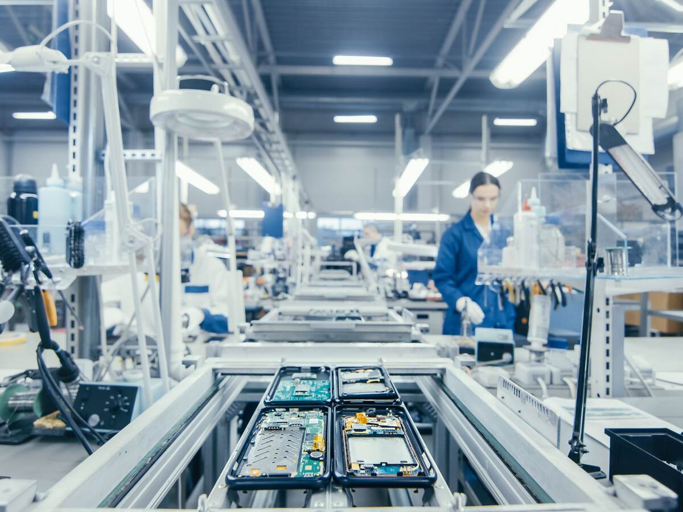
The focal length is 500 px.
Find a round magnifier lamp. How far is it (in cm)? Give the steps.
Location: (202, 112)
Opposite edges: (151, 104), (253, 120)
Size in pixels = √((253 - 151)² + (120 - 104)²) = 103 px
Real size ≈ 21.9 cm
Distance = focal length × real size / size in pixels = 500 × 21.9 / 103 = 106.3 cm
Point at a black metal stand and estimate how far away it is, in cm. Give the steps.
Location: (588, 300)
Opposite edges: (580, 464), (596, 93)
Size in pixels = √((596 - 580)² + (464 - 93)²) = 371 px
Real size ≈ 59.6 cm
Distance = focal length × real size / size in pixels = 500 × 59.6 / 371 = 80.3 cm
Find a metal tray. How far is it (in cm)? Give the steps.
Location: (332, 326)
Opposite edges: (252, 325), (413, 323)
Size in pixels = √((413 - 252)² + (325 - 323)²) = 161 px
Real size ≈ 50.9 cm
Distance = focal length × real size / size in pixels = 500 × 50.9 / 161 = 158.1 cm
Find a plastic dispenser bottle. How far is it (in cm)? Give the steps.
Location: (53, 214)
Opposite edges: (52, 254), (54, 164)
Size in pixels = √((54 - 52)² + (254 - 164)²) = 90 px
Real size ≈ 22.2 cm
Distance = focal length × real size / size in pixels = 500 × 22.2 / 90 = 123.3 cm
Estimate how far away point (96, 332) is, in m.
1.383
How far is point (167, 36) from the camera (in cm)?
127.2
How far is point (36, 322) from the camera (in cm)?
96.4
